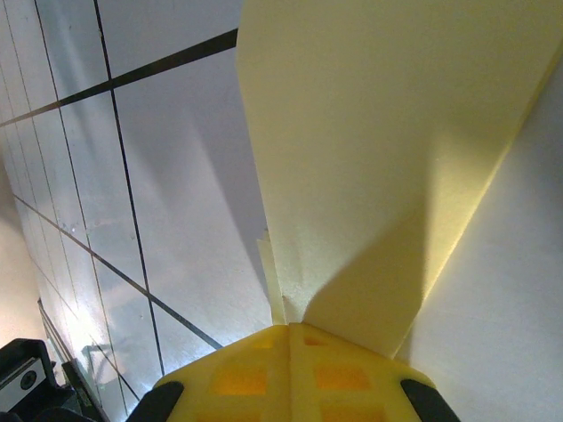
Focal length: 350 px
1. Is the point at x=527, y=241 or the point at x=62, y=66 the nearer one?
the point at x=527, y=241
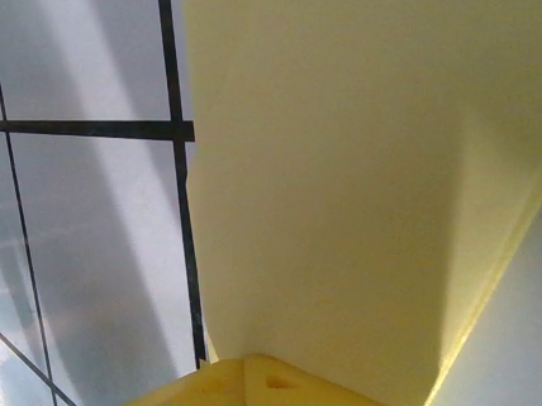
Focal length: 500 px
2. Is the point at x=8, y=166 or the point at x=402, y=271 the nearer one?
the point at x=402, y=271
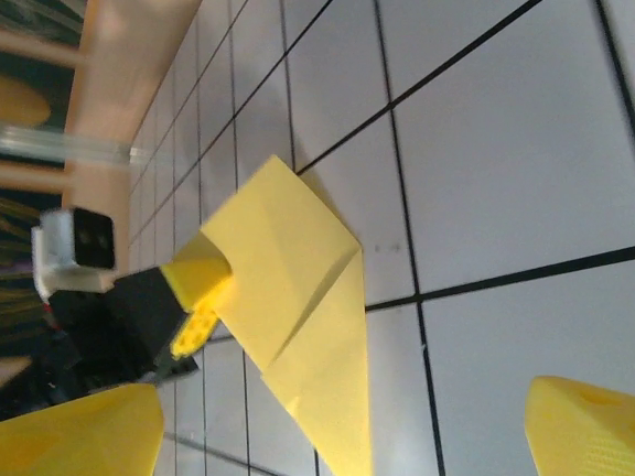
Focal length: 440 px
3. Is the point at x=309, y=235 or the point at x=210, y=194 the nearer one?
the point at x=309, y=235
